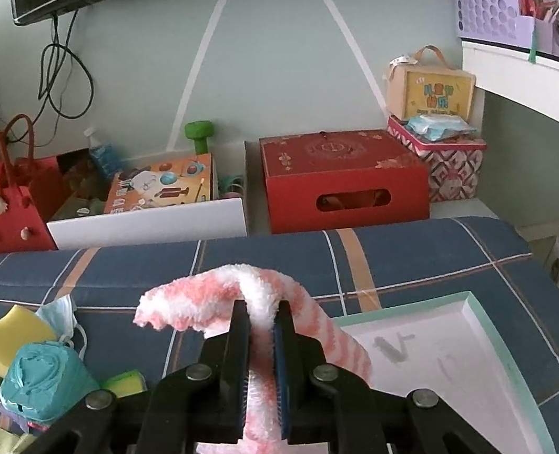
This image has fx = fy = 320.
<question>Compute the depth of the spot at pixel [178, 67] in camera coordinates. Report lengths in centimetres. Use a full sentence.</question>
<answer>The estimated depth of the spot at pixel [178, 67] from the camera is 68.6 centimetres.</answer>
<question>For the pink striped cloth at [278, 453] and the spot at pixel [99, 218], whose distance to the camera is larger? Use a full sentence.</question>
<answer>Comparing the spot at pixel [99, 218] and the pink striped cloth at [278, 453], the more distant object is the spot at pixel [99, 218].</answer>
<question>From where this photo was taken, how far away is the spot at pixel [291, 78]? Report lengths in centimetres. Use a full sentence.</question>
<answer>The distance from the camera to the spot at pixel [291, 78] is 72.7 centimetres.</answer>
